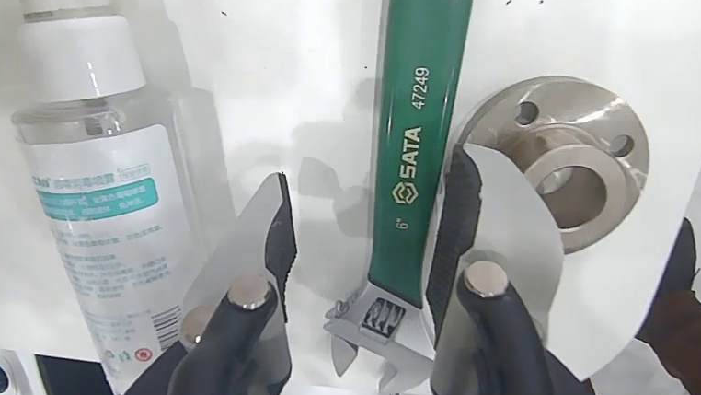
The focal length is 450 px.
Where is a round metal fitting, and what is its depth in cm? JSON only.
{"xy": [575, 139], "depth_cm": 11.3}
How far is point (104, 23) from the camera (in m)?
0.107
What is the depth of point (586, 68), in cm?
12.3
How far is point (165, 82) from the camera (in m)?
0.134
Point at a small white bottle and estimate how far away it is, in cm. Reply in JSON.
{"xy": [100, 142], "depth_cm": 10.6}
